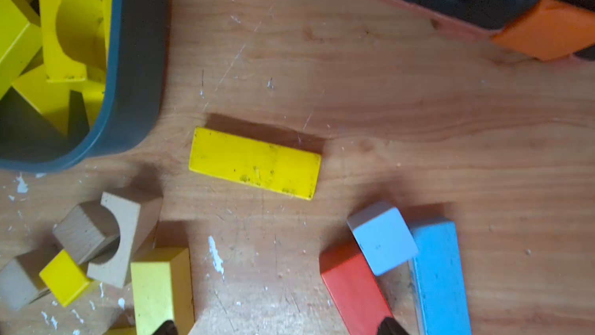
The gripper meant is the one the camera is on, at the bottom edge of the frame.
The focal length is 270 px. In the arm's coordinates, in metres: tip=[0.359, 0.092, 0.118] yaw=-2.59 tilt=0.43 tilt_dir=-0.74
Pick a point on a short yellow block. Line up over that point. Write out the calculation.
Short yellow block: pixel (233, 158)
Where the gripper would land: (299, 247)
Error right in the picture ≈ -0.045 m
Error up in the picture ≈ 0.061 m
Picture right, in the arm's axes = (cos(yaw), sin(yaw)) = (cos(-2.59), sin(-2.59)) = (-0.852, -0.524)
Picture up, in the arm's axes = (-sin(yaw), cos(yaw)) = (0.524, -0.852)
Move = error right × picture right + error up × picture up = -0.045 × (-0.852, -0.524) + 0.061 × (0.524, -0.852) = (0.070, -0.028) m
New position = tip + move = (0.359, 0.092) + (0.070, -0.028) = (0.429, 0.064) m
Length of the move = √(0.070² + (-0.028)²) = 0.075 m
Already lined up (within 0.02 m)? 0.075 ≥ 0.02, so no
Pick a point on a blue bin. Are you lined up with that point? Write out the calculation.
Blue bin: pixel (12, 119)
Where the gripper would land: (299, 247)
Error right in the picture ≈ -0.236 m
Error up in the picture ≈ 0.090 m
Picture right, in the arm's axes = (cos(yaw), sin(yaw)) = (cos(-2.59), sin(-2.59)) = (-0.852, -0.524)
Picture up, in the arm's axes = (-sin(yaw), cos(yaw)) = (0.524, -0.852)
Move = error right × picture right + error up × picture up = -0.236 × (-0.852, -0.524) + 0.090 × (0.524, -0.852) = (0.248, 0.047) m
New position = tip + move = (0.359, 0.092) + (0.248, 0.047) = (0.607, 0.139) m
Length of the move = √(0.248² + 0.047²) = 0.252 m
Lined up (within 0.02 m)? 0.252 ≥ 0.02, so no
